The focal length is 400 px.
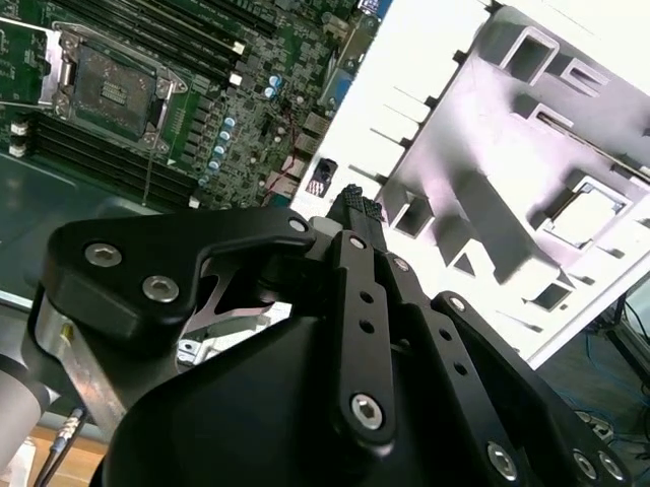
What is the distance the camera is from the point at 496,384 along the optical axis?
0.099m

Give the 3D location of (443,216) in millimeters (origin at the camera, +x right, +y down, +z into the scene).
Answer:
(115, -24, 388)

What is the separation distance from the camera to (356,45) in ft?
0.648

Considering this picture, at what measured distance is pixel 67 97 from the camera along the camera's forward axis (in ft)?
1.038

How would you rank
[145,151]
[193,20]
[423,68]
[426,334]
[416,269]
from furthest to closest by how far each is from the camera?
[416,269]
[145,151]
[423,68]
[193,20]
[426,334]

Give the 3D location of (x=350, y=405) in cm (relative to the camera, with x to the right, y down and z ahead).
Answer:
(0.4, 2.6, 6.3)

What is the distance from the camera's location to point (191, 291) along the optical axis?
0.251 ft

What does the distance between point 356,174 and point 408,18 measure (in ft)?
0.718

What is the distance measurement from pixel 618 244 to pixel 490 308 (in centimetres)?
14.2

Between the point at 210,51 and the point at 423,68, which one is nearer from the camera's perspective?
the point at 210,51

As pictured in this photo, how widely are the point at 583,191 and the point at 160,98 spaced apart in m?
0.369

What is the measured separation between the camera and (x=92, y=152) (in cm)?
34.3

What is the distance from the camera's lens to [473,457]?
2.50 inches

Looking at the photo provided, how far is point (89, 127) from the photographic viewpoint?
0.332 meters

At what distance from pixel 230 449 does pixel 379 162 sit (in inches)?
13.07

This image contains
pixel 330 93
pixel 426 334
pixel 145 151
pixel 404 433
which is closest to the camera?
pixel 404 433

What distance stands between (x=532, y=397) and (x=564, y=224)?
1.101 ft

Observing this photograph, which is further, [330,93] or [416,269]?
[416,269]

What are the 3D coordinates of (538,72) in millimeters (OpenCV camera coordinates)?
(152, -119, 281)

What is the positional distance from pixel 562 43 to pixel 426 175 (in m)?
0.142

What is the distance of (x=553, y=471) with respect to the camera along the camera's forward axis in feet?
0.250

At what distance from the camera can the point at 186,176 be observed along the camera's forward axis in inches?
13.92

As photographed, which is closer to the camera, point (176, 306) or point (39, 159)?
point (176, 306)
